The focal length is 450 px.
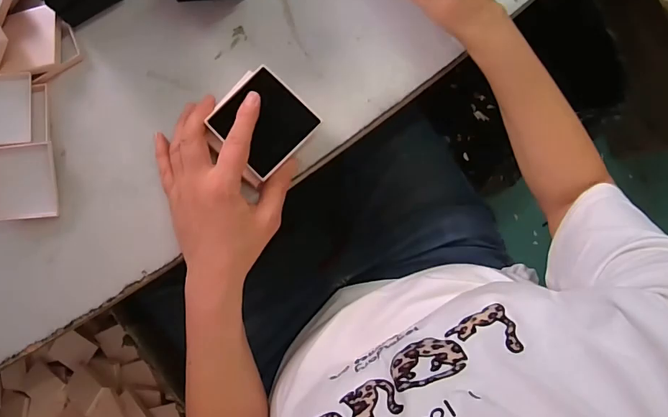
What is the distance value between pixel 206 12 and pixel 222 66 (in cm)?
6.2

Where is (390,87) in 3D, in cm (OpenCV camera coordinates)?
(5.9, -11.7, 43.1)

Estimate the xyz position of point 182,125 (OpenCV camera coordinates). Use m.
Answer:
(-0.133, -0.073, 0.371)

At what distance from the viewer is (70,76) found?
383 millimetres

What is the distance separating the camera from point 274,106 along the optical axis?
1.263ft

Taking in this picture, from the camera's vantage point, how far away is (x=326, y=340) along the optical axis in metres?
0.40

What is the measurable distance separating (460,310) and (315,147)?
0.20 m

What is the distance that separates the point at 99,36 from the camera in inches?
15.26

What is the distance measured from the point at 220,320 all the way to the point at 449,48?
1.160 feet

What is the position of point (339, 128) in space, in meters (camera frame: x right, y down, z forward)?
(0.006, -0.075, 0.421)

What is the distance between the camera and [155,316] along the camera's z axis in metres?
0.58

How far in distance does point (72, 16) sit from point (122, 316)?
1.400 ft

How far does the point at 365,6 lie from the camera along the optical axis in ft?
1.41

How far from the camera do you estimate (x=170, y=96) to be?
39.9 cm

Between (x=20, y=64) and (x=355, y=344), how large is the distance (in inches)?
16.72

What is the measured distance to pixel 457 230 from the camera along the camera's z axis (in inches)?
20.57

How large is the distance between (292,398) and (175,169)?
22.8 centimetres

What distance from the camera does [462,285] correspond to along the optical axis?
401 mm
